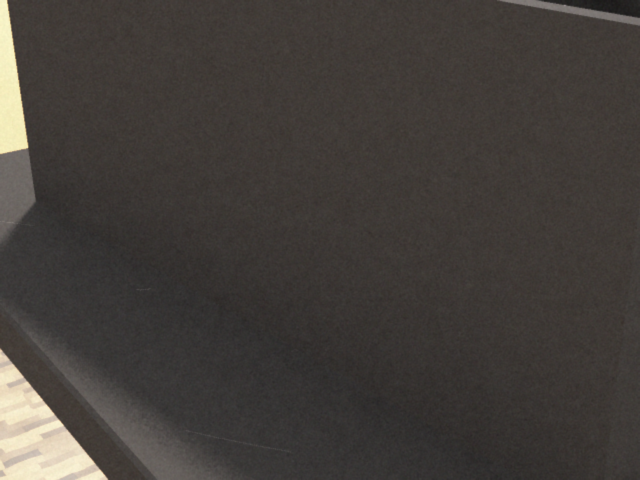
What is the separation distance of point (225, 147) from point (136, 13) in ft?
0.265

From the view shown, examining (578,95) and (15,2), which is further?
(15,2)

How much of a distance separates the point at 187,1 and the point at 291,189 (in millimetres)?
95

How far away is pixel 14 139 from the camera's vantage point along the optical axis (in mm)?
1938

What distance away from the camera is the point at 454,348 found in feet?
1.226

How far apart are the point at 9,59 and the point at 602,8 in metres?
1.263

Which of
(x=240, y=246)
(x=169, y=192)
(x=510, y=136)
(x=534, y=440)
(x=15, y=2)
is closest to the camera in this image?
(x=510, y=136)

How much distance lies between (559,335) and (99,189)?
0.299m

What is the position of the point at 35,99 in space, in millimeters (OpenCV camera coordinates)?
(-163, -80, 573)

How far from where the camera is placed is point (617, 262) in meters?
0.308

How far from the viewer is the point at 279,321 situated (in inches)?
17.92

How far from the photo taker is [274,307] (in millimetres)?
455

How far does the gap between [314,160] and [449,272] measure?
0.076 meters

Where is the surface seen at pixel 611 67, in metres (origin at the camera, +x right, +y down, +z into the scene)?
(0.084, -0.050, 0.289)

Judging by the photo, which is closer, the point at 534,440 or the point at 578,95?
the point at 578,95

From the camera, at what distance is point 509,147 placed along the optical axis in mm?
326

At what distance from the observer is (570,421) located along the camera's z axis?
1.120ft

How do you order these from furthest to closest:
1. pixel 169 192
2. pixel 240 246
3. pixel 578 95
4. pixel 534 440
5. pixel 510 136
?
pixel 169 192 > pixel 240 246 > pixel 534 440 > pixel 510 136 > pixel 578 95

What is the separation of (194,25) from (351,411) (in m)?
0.179

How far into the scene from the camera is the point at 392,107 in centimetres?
36.0

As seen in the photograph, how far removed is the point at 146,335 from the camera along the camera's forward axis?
464 mm

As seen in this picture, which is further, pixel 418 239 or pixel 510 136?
pixel 418 239

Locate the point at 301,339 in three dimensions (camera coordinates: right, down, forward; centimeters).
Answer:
(-0.8, 4.4, 44.6)
